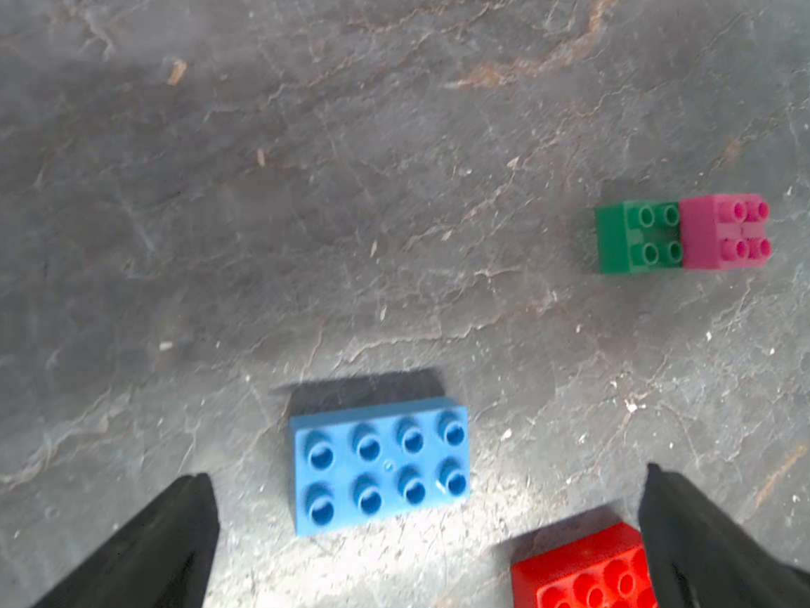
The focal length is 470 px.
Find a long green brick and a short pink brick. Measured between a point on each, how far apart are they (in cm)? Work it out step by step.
Long green brick: at (636, 225), depth ≈ 21.5 cm
Short pink brick: at (725, 240), depth ≈ 21.2 cm
Difference in the image plane ≈ 3.9 cm
Depth difference = 21.5 − 21.2 = 0.3 cm
Distance = √(difference in the image plane² + depth difference²) = √(3.9² + 0.3²) = 3.9 cm
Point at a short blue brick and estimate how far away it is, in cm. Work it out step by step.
Location: (379, 459)
Edge pixels: (295, 477), (468, 452)
Span in pixels = √((468 − 295)² + (477 − 452)²) = 175 px
Actual span ≈ 6.3 cm
Distance = focal length × actual span / span in pixels = 470 × 6.3 / 175 = 16.9 cm
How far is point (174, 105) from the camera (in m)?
0.167
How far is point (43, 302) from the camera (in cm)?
14.8
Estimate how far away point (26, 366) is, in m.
0.145
